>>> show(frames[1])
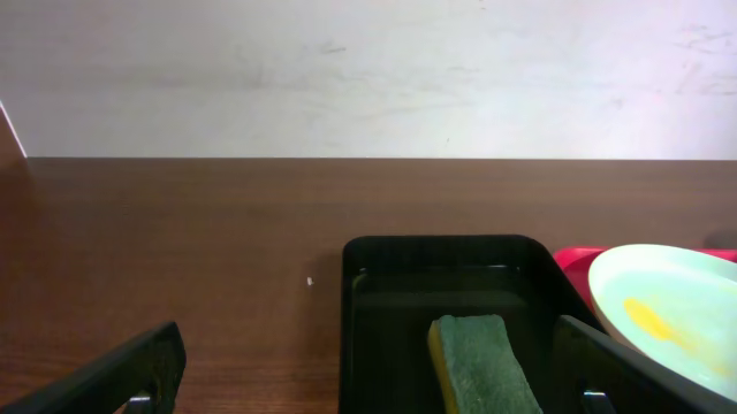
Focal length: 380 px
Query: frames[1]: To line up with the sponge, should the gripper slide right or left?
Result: right
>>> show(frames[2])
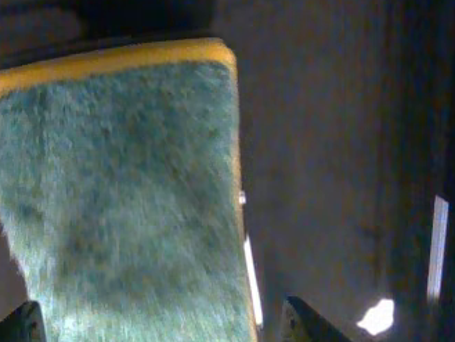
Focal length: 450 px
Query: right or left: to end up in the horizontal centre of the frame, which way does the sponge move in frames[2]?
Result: right
